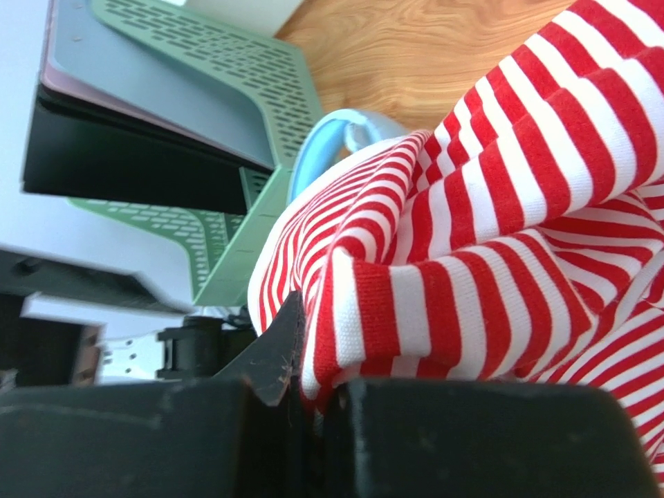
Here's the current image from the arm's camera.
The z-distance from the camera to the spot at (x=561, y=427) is 3.2 centimetres.
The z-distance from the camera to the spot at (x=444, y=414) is 3.3 centimetres.
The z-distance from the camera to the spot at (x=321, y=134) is 43.7 centimetres.
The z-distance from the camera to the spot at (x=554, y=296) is 9.6 centimetres.
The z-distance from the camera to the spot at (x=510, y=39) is 34.9 centimetres.
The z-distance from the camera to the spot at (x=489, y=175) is 11.6 centimetres.
